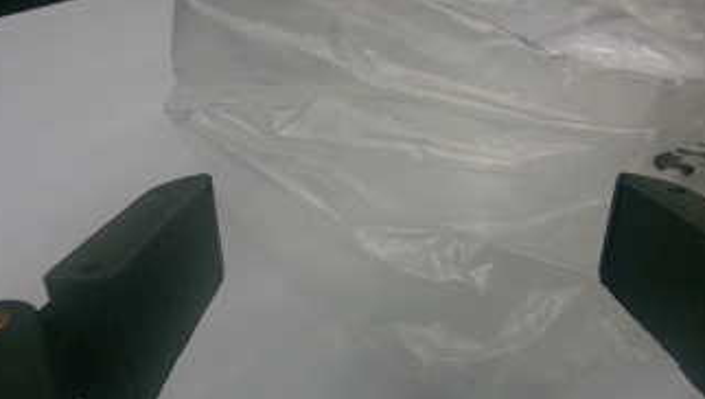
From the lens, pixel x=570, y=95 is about 0.12 m away.
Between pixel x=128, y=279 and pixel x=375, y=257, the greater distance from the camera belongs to pixel x=375, y=257.
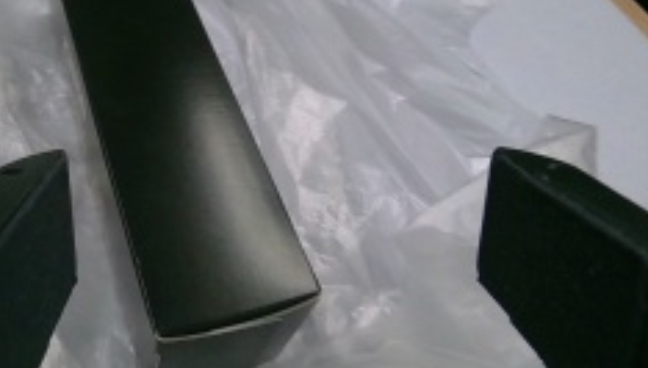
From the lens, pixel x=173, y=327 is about 0.15 m away.
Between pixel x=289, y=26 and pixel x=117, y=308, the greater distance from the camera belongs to pixel x=289, y=26.
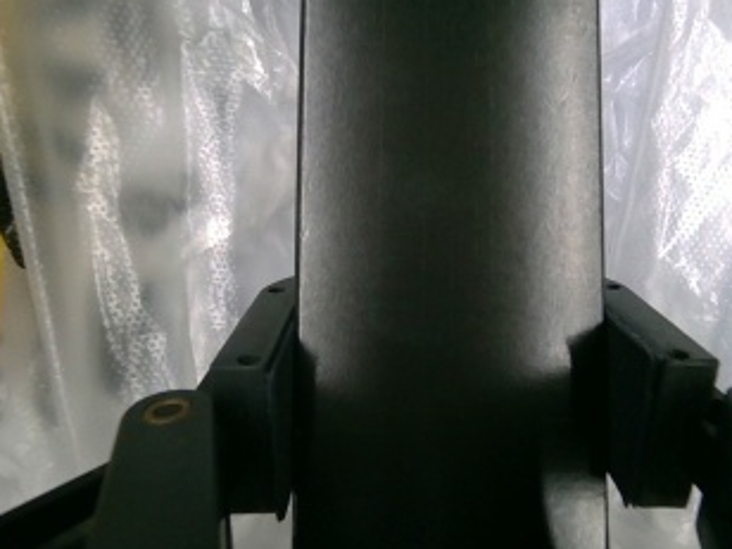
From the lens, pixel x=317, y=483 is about 0.08 m away.
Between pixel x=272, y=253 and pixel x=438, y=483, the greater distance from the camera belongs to pixel x=272, y=253.
